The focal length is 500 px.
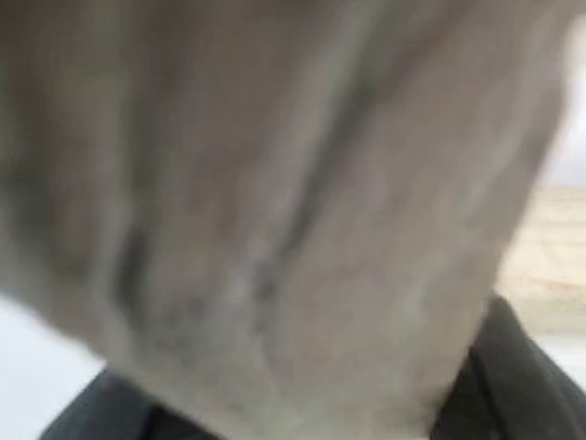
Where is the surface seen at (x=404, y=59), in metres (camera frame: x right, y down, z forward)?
(0.010, -0.014, 0.044)

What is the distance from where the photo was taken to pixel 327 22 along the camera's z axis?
4.2 centimetres

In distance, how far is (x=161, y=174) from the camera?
50 mm

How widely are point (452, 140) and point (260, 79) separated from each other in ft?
0.07

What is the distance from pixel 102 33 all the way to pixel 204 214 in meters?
0.02

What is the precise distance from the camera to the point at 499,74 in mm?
45

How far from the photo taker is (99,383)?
0.07 m

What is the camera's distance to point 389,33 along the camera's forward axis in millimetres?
43

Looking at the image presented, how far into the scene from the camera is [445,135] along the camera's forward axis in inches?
1.89

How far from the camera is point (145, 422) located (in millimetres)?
65

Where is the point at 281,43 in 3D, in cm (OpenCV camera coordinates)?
(-0.1, -1.5, 4.3)

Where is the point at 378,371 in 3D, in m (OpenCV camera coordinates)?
(0.011, 0.020, 0.064)

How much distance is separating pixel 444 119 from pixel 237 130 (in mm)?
20

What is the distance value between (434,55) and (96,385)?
0.06m

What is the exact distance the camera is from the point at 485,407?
0.06m

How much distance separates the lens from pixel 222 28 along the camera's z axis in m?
0.04
